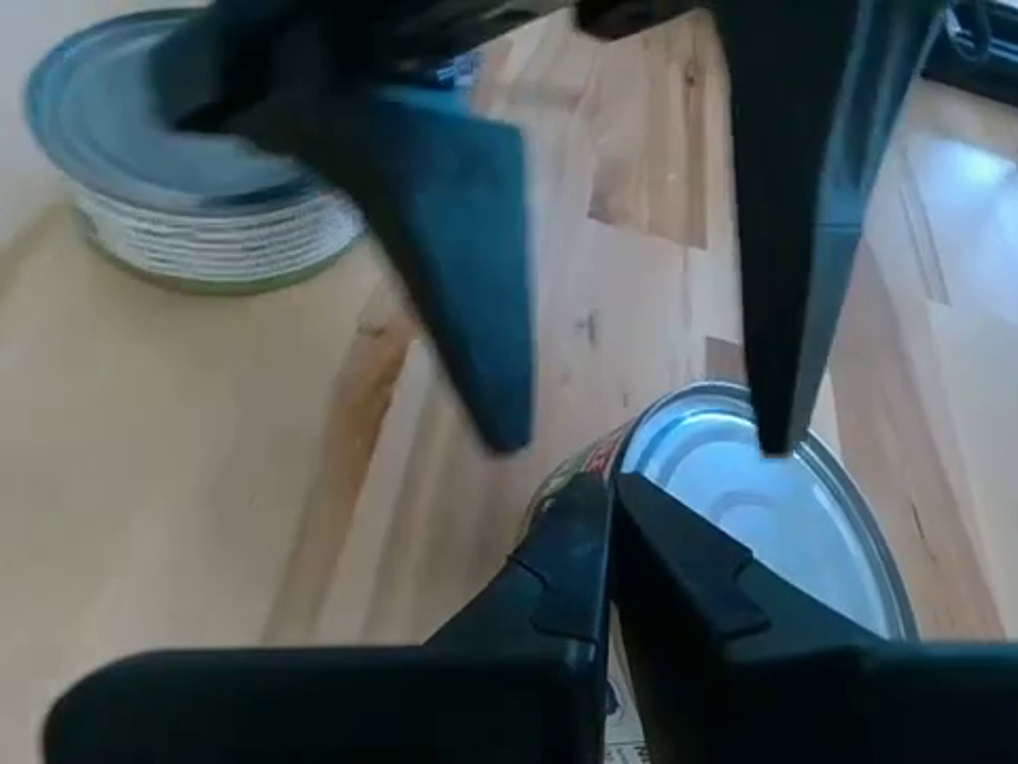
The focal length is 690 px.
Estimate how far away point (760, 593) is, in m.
0.07
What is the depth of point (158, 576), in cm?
14.6
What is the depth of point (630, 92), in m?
0.30
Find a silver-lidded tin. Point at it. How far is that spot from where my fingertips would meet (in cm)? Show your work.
Where the fingertips would meet: pixel (620, 499), depth: about 10.9 cm
Silver-lidded tin: pixel (202, 211), depth: about 16.9 cm
Ahead = object depth - fingertip depth = 16.9 - 10.9 = 6.0 cm
Right of the fingertips: about -9.7 cm
Down from the fingertips: about -6.1 cm
Distance = sqrt(ahead^2 + right^2 + down^2) = sqrt(6.0^2 + (-9.7)^2 + (-6.1)^2) = 12.9 cm
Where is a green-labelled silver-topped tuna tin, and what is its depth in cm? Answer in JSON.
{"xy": [785, 506], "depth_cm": 14.4}
